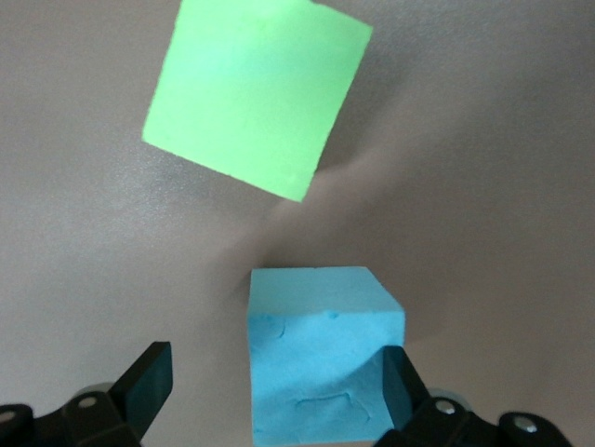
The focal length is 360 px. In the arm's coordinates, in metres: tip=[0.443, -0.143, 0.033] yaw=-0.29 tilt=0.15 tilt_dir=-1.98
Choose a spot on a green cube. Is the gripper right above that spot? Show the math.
Green cube: pixel (255, 92)
Where the gripper would land: (277, 363)
Gap right in the image ≈ -0.002 m
Gap up in the image ≈ 0.114 m
Image right, in the arm's axes = (cos(yaw), sin(yaw)) = (cos(-0.29), sin(-0.29)) = (0.958, -0.286)
Image up, in the arm's axes = (-sin(yaw), cos(yaw)) = (0.286, 0.958)
Move = gap right × image right + gap up × image up = -0.002 × (0.958, -0.286) + 0.114 × (0.286, 0.958) = (0.031, 0.110) m
New position = tip + move = (0.443, -0.143) + (0.031, 0.110) = (0.474, -0.033) m
Distance to move = √(0.031² + 0.110²) = 0.114 m
Lined up (within 0.02 m)? 0.114 ≥ 0.02, so no
